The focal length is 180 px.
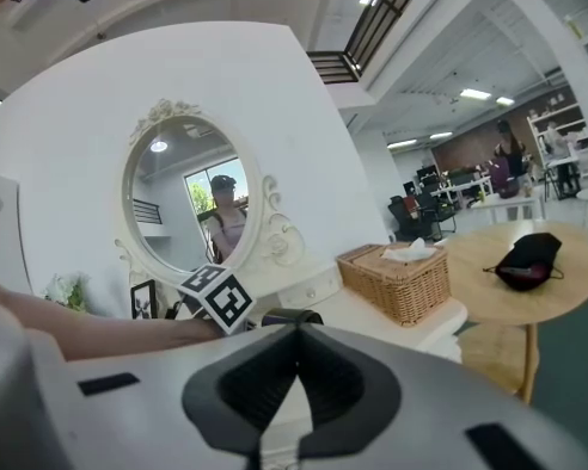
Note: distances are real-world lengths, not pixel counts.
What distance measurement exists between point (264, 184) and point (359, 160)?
401 mm

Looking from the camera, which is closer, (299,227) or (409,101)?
(299,227)

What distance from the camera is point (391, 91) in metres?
2.249

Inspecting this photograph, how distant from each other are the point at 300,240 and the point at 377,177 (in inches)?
156.25

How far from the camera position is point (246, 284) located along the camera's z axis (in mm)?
575

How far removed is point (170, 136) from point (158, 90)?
0.238 metres

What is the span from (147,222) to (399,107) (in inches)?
173.86

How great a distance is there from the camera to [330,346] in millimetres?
77

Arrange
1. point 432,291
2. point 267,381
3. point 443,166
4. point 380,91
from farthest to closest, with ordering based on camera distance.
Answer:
point 443,166
point 380,91
point 432,291
point 267,381

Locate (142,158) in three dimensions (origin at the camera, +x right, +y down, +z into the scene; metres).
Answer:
(-0.578, -0.290, 0.542)

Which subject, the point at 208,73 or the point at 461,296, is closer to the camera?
the point at 461,296

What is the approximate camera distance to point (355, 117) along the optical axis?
2.808m

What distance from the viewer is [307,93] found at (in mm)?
651

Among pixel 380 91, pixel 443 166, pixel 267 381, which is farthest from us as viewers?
pixel 443 166

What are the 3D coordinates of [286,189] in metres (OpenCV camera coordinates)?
(-0.027, -0.157, 0.602)

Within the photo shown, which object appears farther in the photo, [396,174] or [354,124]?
[396,174]

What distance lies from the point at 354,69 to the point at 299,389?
4.085 metres

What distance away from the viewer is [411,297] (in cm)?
24.7

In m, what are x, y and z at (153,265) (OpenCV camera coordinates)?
(-0.480, 0.106, 0.528)

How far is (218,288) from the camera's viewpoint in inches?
8.59

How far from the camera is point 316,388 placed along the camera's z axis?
0.273 ft

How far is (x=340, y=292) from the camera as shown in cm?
49.5

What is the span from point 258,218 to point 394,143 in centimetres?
507.2
